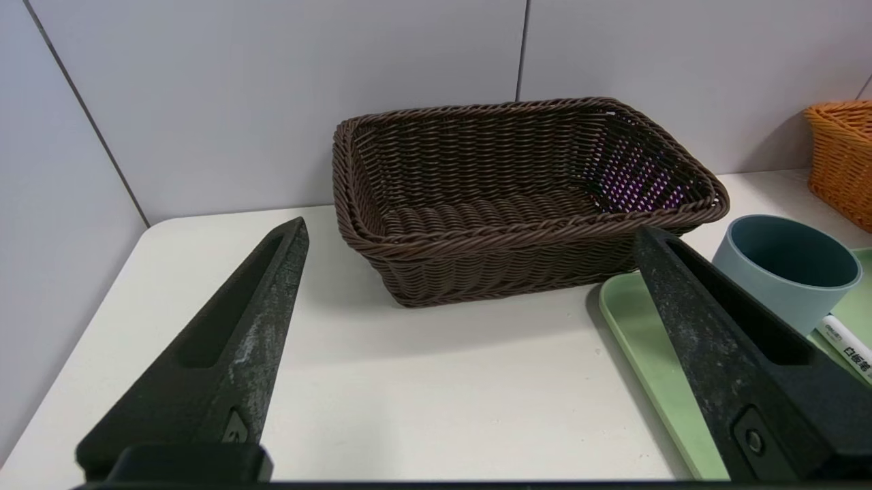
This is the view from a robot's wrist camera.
<question>How far into the scene is the brown basket @ (494, 196), counting from the camera? Round it.</question>
<answer>48 centimetres</answer>
<question>What depth would a depth sensor at the camera report for the blue-grey cup? Round it.</question>
<answer>30 centimetres</answer>
<question>The length of the brown basket @ (494, 196) is what? Round it.</question>
<answer>29 centimetres</answer>
<question>From where this photo was taken, how far away is the basket weave @ (828, 114)? Round it.</question>
<answer>46 centimetres</answer>
<question>Length of the straight line joining the brown basket @ (494, 196) and the blue-grey cup @ (779, 257)? Round it.</question>
<answer>26 centimetres</answer>
